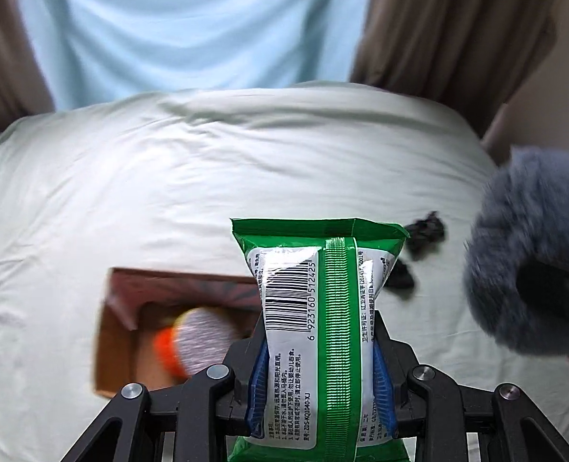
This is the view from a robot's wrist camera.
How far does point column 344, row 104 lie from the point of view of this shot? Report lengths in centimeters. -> 67.0 cm
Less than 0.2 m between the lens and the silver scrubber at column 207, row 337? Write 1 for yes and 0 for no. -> 0
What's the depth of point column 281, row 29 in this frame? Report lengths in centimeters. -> 76.7 cm
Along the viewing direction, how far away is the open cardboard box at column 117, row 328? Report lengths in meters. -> 0.333 m
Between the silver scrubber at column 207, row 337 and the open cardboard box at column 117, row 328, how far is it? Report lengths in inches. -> 5.1 in
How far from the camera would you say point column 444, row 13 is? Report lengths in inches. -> 21.2 in
